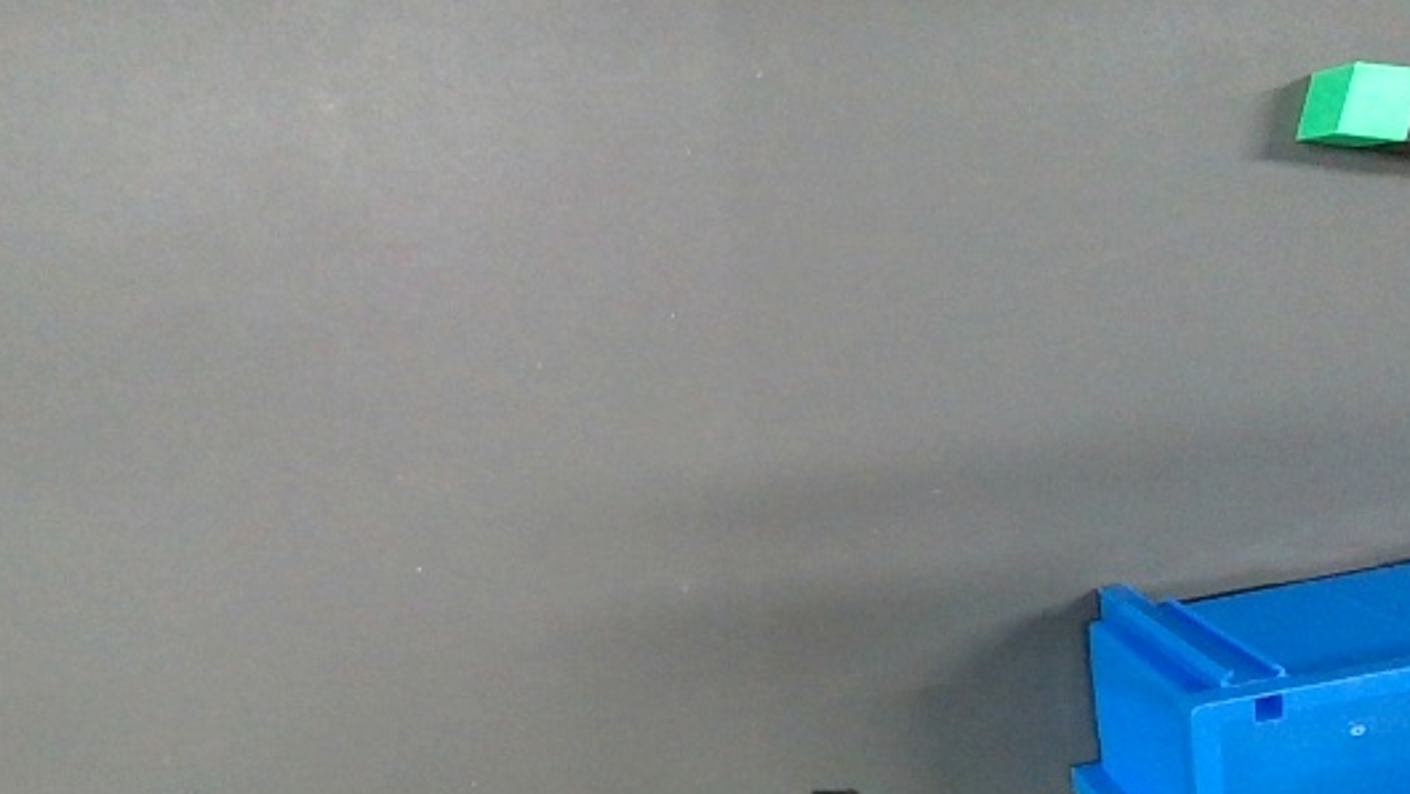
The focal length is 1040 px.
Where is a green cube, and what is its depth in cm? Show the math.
Location: (1358, 102)
Edges: (1358, 62), (1358, 145)
Size in the image = 145 - 62 = 83 px
Physical size ≈ 4.0 cm
Distance = focal length · physical size / size in the image = 1040 · 4.0 / 83 = 50.1 cm
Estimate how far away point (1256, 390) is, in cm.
58.6
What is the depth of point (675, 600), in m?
0.62
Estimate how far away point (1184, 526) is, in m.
0.60
